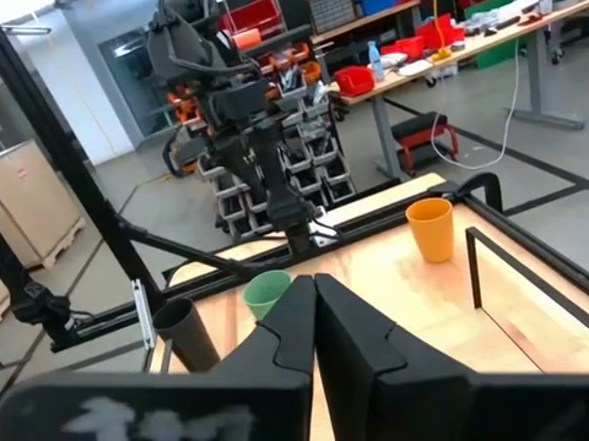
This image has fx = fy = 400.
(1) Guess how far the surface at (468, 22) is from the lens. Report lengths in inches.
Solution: The estimated depth of the surface at (468, 22) from the camera is 106.8 in.
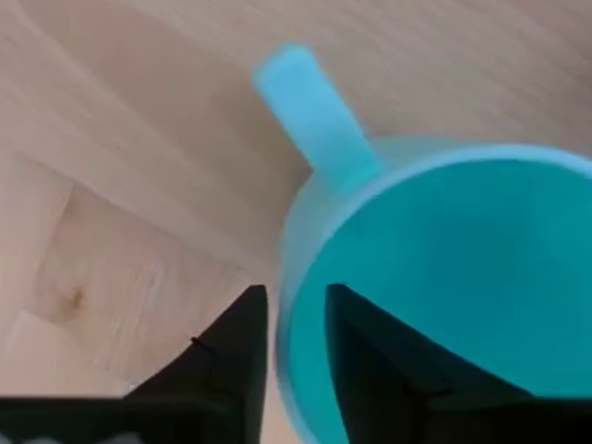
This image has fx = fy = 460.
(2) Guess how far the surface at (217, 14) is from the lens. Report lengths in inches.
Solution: The estimated depth of the surface at (217, 14) from the camera is 6.4 in.
